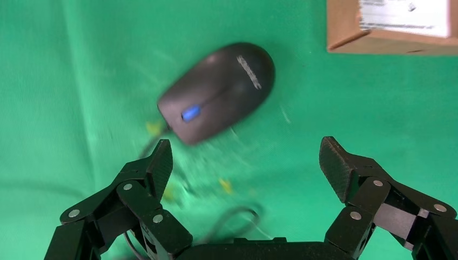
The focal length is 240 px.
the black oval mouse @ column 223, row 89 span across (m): 0.061
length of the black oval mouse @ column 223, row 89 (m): 0.110
